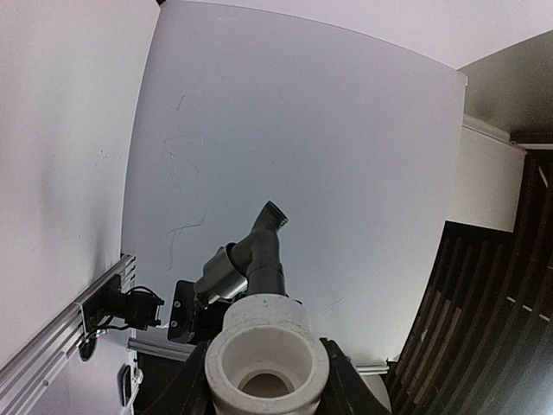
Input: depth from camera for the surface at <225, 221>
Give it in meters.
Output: 0.78 m.
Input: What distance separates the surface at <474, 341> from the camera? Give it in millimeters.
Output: 1549 mm.
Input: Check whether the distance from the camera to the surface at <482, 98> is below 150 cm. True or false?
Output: True.
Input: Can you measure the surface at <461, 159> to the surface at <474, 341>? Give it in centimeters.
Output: 128 cm.
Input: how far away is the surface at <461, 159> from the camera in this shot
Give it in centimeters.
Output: 133 cm.
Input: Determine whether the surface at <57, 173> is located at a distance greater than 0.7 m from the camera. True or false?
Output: False.
